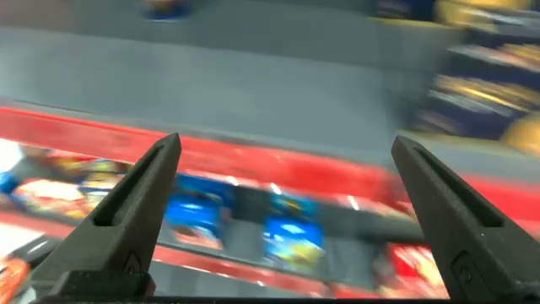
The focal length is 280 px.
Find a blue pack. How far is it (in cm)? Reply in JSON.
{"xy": [291, 236], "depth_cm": 45.1}
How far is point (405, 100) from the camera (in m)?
0.263
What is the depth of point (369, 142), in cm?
23.5
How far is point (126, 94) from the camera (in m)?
0.278
